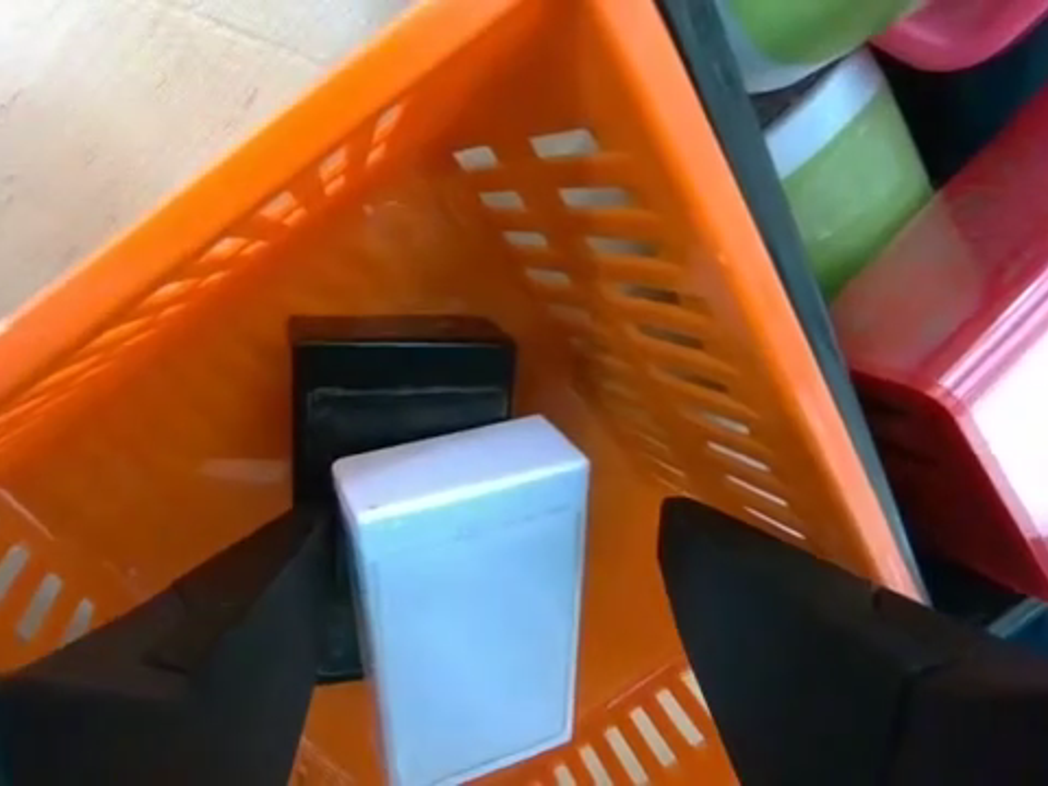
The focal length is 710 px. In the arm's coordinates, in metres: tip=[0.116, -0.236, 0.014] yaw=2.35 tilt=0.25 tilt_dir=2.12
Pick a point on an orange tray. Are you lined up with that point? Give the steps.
Orange tray: at (171, 457)
Spot straight below the gripper: (503, 523)
Error right in the picture ≈ -0.051 m
Error up in the picture ≈ 0.004 m
Picture right, in the arm's axes = (cos(yaw), sin(yaw)) = (cos(2.35), sin(2.35)) = (-0.703, 0.711)
Picture up, in the arm's axes = (-sin(yaw), cos(yaw)) = (-0.711, -0.703)
Move = error right × picture right + error up × picture up = -0.051 × (-0.703, 0.711) + 0.004 × (-0.711, -0.703) = (0.033, -0.039) m
Target = tip + move = (0.116, -0.236) + (0.033, -0.039) = (0.149, -0.275) m
Distance to move = √(0.033² + (-0.039)²) = 0.051 m
Lined up (within 0.02 m)? 0.051 ≥ 0.02, so no
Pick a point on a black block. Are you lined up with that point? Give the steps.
Black block: at (398, 394)
Spot straight below the gripper: (503, 523)
Error right in the picture ≈ -0.014 m
Error up in the picture ≈ 0.020 m
Picture right, in the arm's axes = (cos(yaw), sin(yaw)) = (cos(2.35), sin(2.35)) = (-0.703, 0.711)
Picture up, in the arm's axes = (-sin(yaw), cos(yaw)) = (-0.711, -0.703)
Move = error right × picture right + error up × picture up = -0.014 × (-0.703, 0.711) + 0.020 × (-0.711, -0.703) = (-0.004, -0.024) m
Target = tip + move = (0.116, -0.236) + (-0.004, -0.024) = (0.112, -0.260) m
Distance to move = √((-0.004)² + (-0.024)²) = 0.024 m
Lined up (within 0.02 m)? 0.024 ≥ 0.02, so no
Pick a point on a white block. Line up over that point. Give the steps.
White block: at (466, 579)
Spot straight below the gripper: (503, 523)
Error right in the picture ≈ -0.009 m
Error up in the picture ≈ -0.001 m
Picture right, in the arm's axes = (cos(yaw), sin(yaw)) = (cos(2.35), sin(2.35)) = (-0.703, 0.711)
Picture up, in the arm's axes = (-sin(yaw), cos(yaw)) = (-0.711, -0.703)
Move = error right × picture right + error up × picture up = -0.009 × (-0.703, 0.711) + (-0.001) × (-0.711, -0.703) = (0.007, -0.006) m
Target = tip + move = (0.116, -0.236) + (0.007, -0.006) = (0.123, -0.242) m
Distance to move = √(0.007² + (-0.006)²) = 0.009 m
Already lined up (within 0.02 m)? 0.009 < 0.02, so yes
